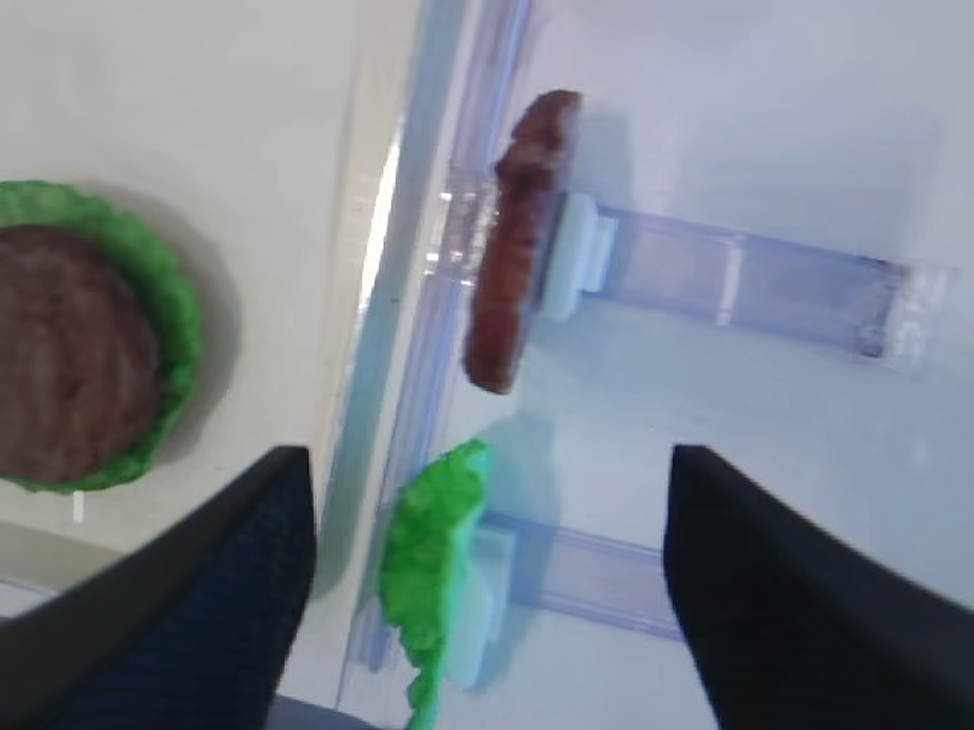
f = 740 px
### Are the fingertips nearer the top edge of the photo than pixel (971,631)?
Yes.

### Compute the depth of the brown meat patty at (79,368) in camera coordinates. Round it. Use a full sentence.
The camera sees the brown meat patty at (79,368) at a depth of 10 inches.

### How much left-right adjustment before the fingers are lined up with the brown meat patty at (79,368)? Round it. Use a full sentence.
The left/right gap between the gripper fingers and the brown meat patty at (79,368) measures 5 inches left.

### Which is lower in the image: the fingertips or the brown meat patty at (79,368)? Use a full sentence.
The fingertips are lower in the image.

